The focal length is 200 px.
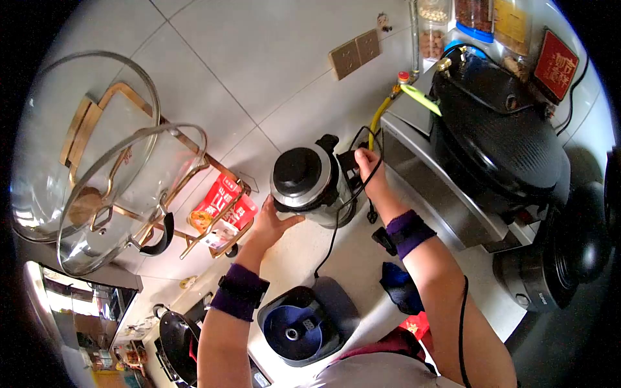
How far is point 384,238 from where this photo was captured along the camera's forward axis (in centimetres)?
41.5

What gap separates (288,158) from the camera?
353 mm

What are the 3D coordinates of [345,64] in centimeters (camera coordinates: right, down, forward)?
(7.2, -32.6, 40.9)

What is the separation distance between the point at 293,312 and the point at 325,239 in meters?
0.286

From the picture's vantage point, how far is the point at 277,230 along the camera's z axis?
1.319 feet

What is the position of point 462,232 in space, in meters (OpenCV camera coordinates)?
(0.401, 0.097, 0.434)

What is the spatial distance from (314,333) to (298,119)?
0.504 meters

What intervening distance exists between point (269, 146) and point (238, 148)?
0.258ft

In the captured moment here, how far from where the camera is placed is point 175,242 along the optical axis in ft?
2.474

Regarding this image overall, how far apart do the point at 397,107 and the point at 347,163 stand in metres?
0.180

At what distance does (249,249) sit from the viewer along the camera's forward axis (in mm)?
369

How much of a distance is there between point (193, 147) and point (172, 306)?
33.98 inches

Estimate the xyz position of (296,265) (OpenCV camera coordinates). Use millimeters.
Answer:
(-63, 220, 614)

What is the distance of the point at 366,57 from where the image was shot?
1.391 ft

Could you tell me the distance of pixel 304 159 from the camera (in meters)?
0.351

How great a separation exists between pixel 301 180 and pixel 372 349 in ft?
1.626

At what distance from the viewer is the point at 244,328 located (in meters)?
0.287

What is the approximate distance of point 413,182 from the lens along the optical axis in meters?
0.531
